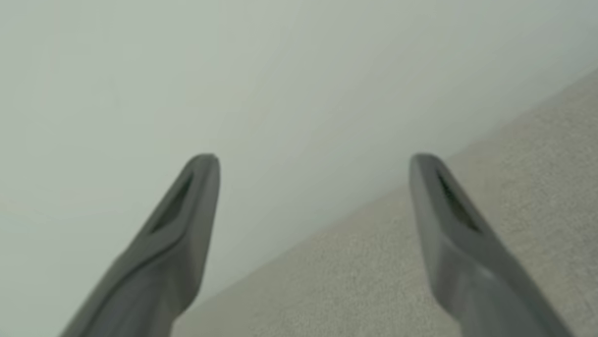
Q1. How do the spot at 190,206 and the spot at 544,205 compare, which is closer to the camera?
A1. spot at 190,206

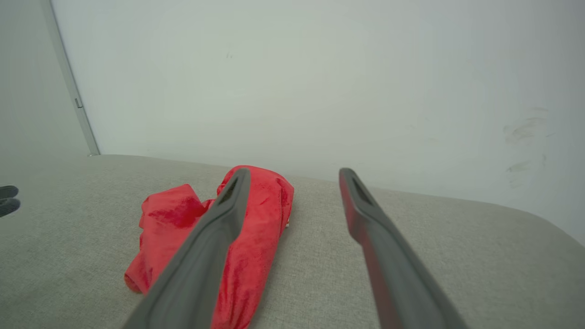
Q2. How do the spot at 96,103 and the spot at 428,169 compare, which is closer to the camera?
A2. spot at 428,169

